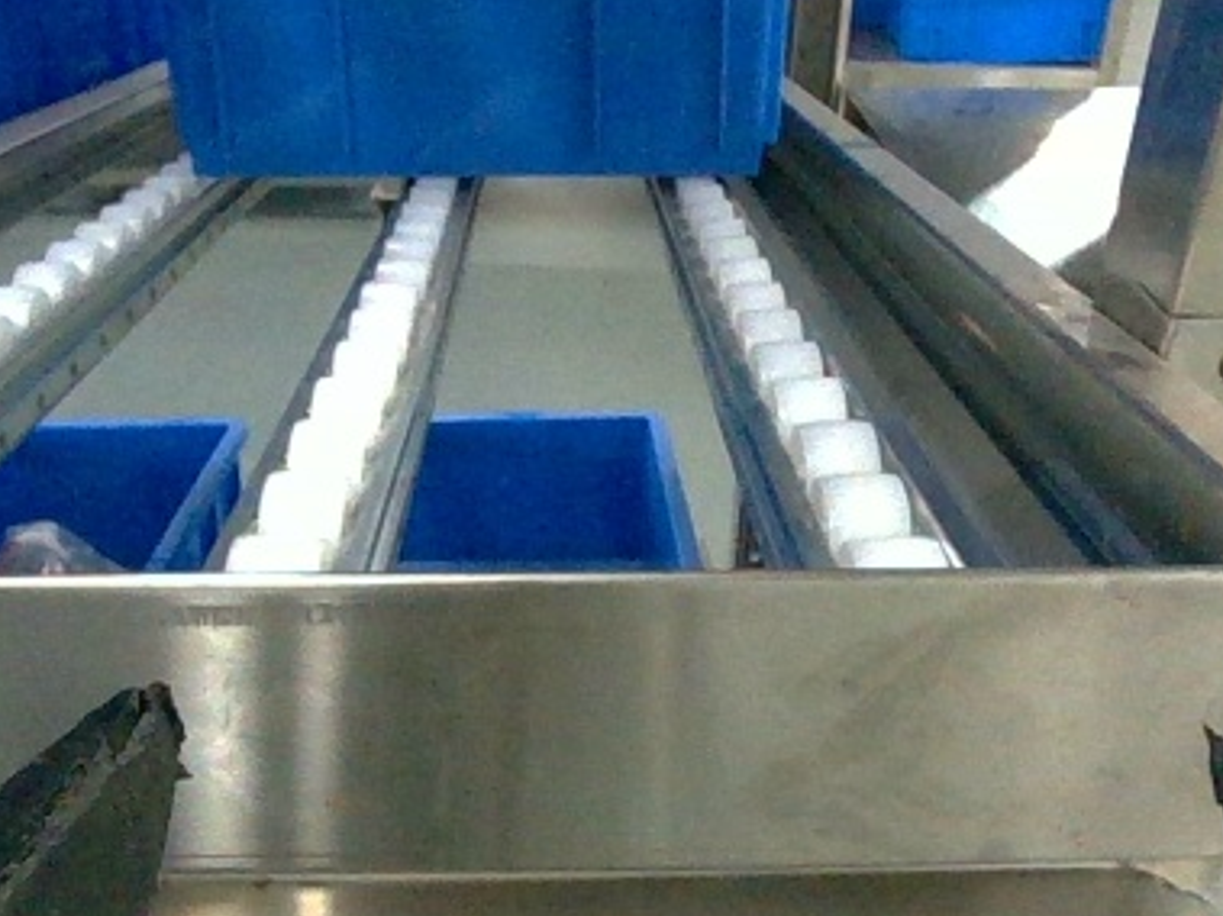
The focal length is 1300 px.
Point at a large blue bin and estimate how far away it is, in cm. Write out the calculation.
Location: (521, 8)
Opposite edges: (167, 9), (786, 4)
Size in the image = sqrt((786 - 167)**2 + (9 - 4)**2) = 619 px
Physical size ~ 31.7 cm
Distance from the camera = focal length * physical size / size in the image = 1300 * 31.7 / 619 = 66.6 cm
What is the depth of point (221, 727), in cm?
24.4
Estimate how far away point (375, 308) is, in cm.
49.0
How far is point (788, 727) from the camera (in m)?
0.245
